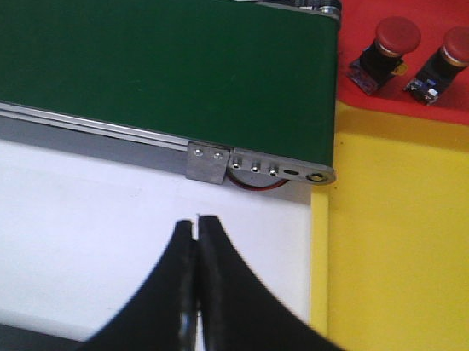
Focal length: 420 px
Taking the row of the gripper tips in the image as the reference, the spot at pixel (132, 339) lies below it.
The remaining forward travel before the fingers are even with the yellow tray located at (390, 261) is 0.197 metres.
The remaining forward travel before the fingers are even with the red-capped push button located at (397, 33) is 0.274 metres.
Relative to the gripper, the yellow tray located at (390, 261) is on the right.
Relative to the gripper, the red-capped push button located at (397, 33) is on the right.
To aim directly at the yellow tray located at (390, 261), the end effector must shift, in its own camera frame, down.
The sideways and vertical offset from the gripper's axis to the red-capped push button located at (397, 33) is 0.170 metres to the right and 0.026 metres up.
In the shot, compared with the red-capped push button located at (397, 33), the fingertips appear lower.
